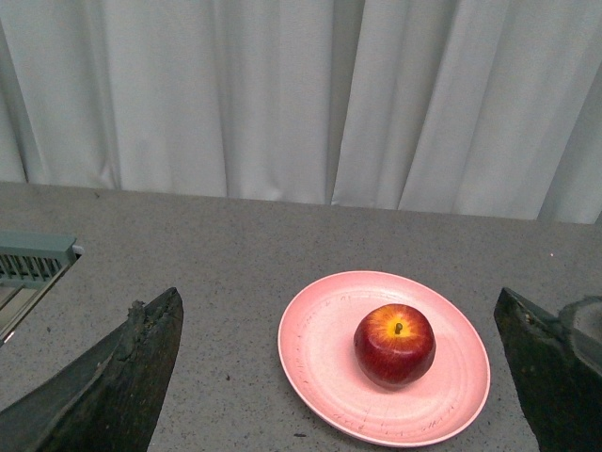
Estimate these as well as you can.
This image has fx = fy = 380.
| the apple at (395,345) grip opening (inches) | 3.0 |
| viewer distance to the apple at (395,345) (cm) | 35.4 |
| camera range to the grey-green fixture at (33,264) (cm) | 58.2 |
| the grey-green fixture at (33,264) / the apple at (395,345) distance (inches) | 22.0 |
